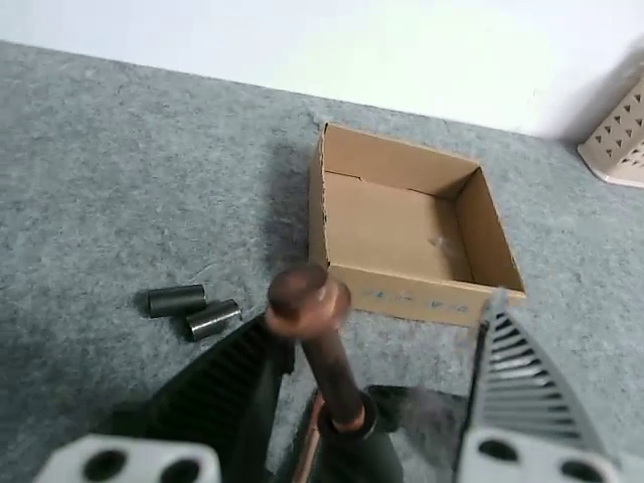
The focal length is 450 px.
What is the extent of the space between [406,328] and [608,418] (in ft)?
0.556

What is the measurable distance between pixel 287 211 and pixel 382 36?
21.9cm

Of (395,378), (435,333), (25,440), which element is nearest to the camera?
(25,440)

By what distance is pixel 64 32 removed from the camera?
41.0 centimetres

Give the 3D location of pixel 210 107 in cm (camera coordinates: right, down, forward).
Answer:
(-10.6, -12.8, 43.7)

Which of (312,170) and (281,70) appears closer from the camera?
(312,170)

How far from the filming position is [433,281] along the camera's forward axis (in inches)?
12.27

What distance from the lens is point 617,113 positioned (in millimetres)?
553

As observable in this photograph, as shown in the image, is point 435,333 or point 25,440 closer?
point 25,440

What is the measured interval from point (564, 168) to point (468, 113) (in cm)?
14.0

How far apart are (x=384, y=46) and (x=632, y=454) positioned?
0.417m

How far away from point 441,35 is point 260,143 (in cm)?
22.2

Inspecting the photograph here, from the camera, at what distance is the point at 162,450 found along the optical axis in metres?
0.072

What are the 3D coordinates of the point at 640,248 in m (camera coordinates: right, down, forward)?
(0.355, 0.008, 0.506)

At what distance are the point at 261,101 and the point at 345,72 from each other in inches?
3.84

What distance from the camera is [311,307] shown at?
3.87 inches

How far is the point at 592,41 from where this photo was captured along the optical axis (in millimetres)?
502

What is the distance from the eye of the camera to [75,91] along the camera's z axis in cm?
39.5

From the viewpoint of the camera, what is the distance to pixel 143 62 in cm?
44.5

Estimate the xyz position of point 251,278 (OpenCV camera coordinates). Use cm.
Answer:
(-5.1, 2.7, 32.9)

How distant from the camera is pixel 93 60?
16.79 inches

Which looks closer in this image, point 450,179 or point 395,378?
point 395,378

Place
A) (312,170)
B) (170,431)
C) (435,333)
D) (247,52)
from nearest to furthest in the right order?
(170,431) < (435,333) < (312,170) < (247,52)
